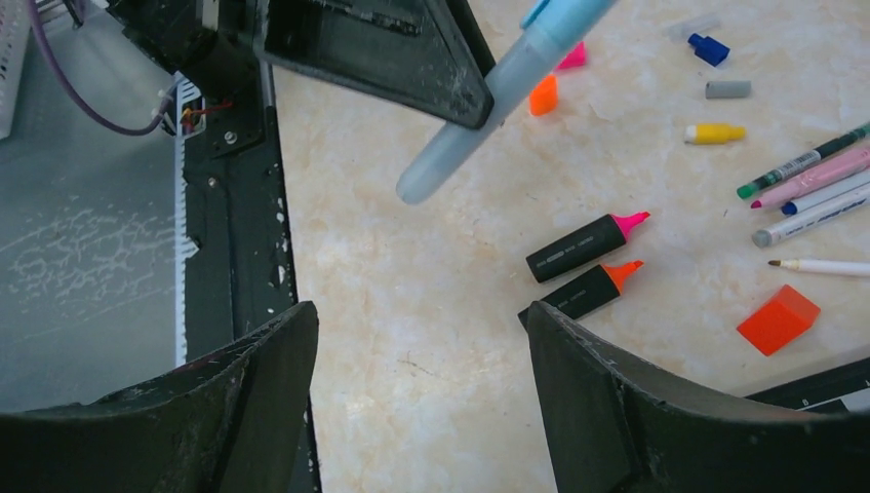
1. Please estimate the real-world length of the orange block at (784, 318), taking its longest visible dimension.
1.8 inches
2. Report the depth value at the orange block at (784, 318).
11.2 inches
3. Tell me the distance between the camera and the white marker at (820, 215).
12.1 inches
